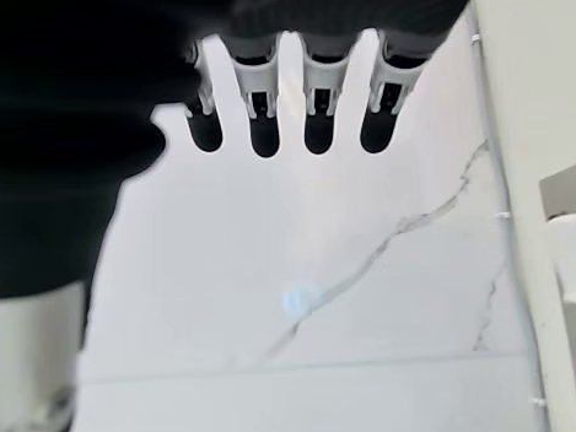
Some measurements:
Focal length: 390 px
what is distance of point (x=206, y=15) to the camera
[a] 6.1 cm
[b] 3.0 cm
[a]
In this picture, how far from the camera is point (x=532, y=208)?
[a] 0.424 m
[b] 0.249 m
[a]
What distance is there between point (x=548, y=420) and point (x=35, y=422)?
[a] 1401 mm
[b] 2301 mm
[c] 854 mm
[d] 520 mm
[d]
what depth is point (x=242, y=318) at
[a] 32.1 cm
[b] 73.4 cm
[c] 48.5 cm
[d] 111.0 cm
[c]
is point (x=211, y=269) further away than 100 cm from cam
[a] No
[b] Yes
[a]
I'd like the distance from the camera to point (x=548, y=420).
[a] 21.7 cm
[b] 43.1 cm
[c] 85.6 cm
[b]
